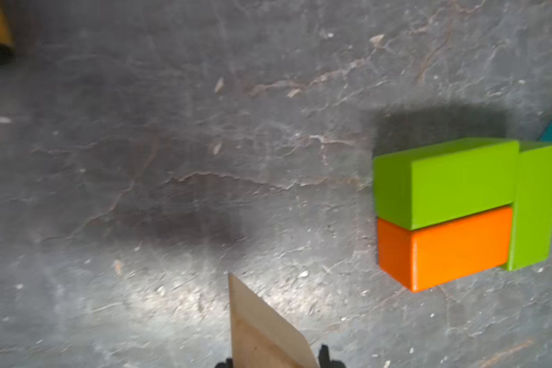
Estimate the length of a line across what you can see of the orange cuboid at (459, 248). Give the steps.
Actual size: about 6.6 cm
Endpoints: (378, 257), (509, 244)
Size in the image = sqrt((509 - 378)^2 + (257 - 244)^2) = 132 px
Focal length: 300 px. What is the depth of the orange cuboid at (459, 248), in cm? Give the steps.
Depth = focal length * actual size / size in the image = 300 * 6.6 / 132 = 15.0 cm
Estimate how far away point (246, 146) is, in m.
0.136
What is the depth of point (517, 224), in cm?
15.4
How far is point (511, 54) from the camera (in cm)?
16.4
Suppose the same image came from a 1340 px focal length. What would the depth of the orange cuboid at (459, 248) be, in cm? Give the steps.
Depth = focal length * actual size / size in the image = 1340 * 6.6 / 132 = 67.0 cm
